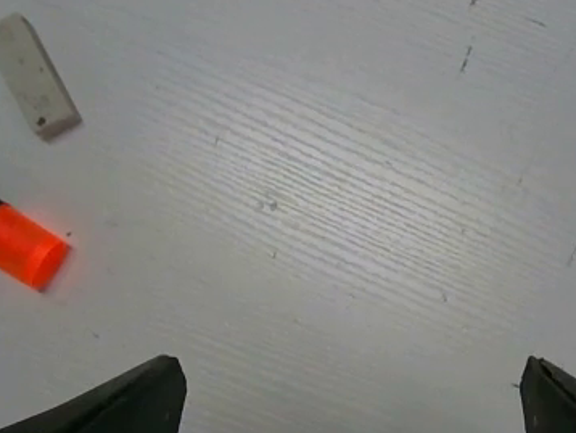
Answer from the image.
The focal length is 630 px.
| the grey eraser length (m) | 0.06 |
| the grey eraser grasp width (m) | 0.02 |
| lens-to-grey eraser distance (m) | 0.29 |
